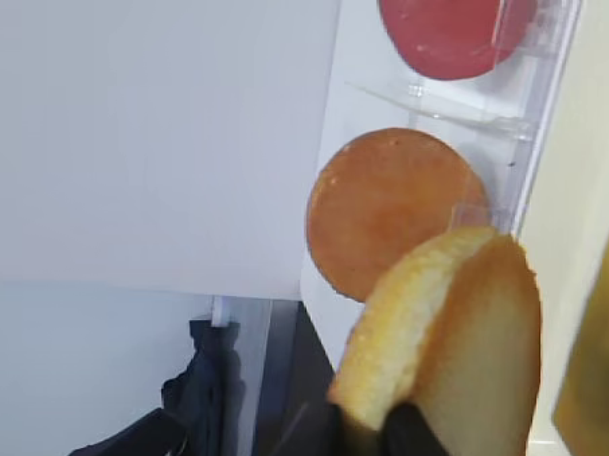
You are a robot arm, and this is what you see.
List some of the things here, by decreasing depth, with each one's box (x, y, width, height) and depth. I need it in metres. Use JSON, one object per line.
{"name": "clear plastic container", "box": [319, 0, 262, 233], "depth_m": 0.354}
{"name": "orange round slice", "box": [307, 128, 181, 173], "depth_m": 0.328}

